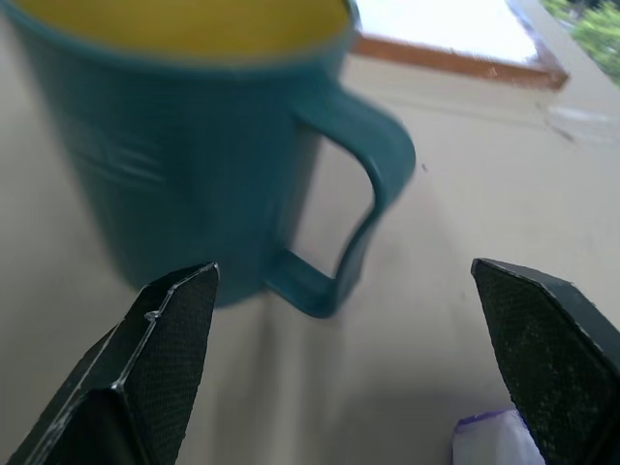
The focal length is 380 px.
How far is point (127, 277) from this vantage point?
0.127 meters

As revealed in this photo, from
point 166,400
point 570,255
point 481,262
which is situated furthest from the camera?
point 570,255

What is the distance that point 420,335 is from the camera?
0.466 ft

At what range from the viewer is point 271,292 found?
0.469 ft

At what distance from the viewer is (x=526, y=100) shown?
29.8 centimetres

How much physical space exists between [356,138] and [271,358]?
0.260 ft

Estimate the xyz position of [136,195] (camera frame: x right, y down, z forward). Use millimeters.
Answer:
(-41, -9, 92)

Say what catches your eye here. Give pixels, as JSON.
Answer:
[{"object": "handle", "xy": [389, 162]}]

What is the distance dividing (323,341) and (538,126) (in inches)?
9.69

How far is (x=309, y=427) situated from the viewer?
0.117 metres

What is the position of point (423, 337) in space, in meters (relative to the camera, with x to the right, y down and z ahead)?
(0.044, 0.039, 0.142)

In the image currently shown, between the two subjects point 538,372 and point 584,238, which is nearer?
point 538,372

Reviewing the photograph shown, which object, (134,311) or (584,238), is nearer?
(134,311)

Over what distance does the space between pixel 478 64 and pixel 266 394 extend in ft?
0.950

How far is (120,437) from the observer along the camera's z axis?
2.30 inches

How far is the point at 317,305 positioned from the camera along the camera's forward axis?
13.9cm

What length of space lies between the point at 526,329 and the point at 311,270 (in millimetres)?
81

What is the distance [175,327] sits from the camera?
0.073 meters
